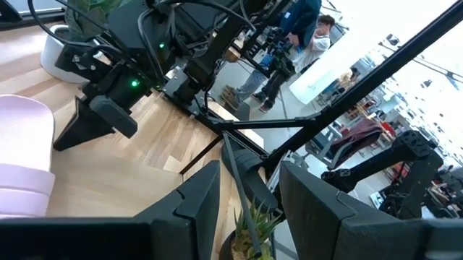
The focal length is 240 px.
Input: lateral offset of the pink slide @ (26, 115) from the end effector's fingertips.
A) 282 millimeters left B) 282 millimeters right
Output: A) 282 millimeters left
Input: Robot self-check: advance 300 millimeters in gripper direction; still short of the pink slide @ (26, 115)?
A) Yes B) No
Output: B) No
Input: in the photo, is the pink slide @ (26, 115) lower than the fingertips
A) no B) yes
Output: A) no
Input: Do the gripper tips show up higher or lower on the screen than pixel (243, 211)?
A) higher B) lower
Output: A) higher
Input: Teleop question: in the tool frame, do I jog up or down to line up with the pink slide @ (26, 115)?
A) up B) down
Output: B) down
